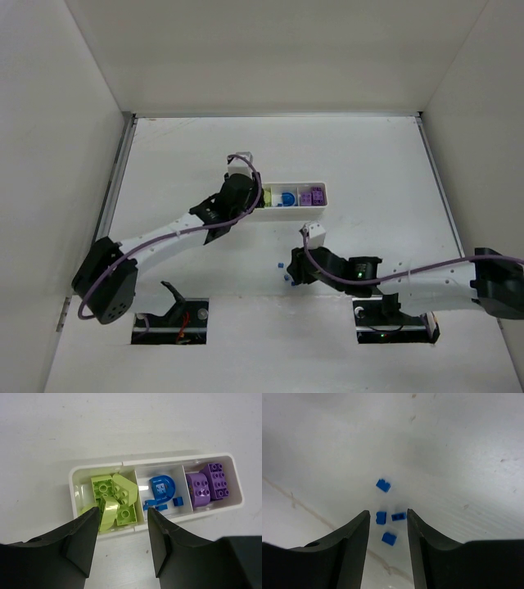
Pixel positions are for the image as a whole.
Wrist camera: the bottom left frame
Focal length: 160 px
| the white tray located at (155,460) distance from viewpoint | 24.0 centimetres. |
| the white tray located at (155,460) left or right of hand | Right. |
